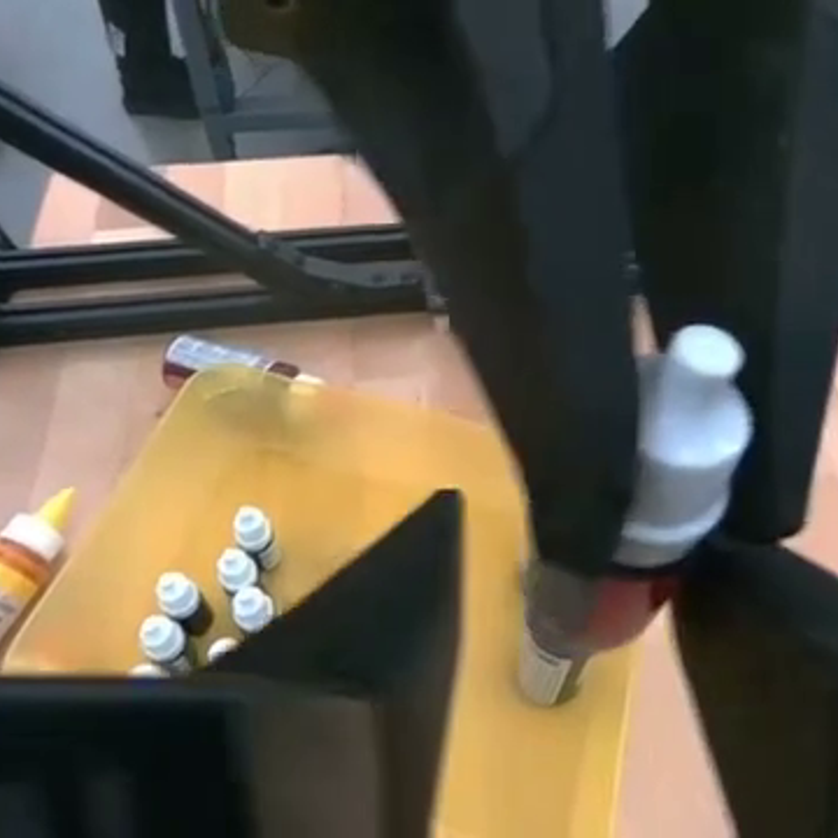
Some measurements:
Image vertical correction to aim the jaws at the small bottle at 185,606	down
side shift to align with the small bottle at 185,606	left 151 mm
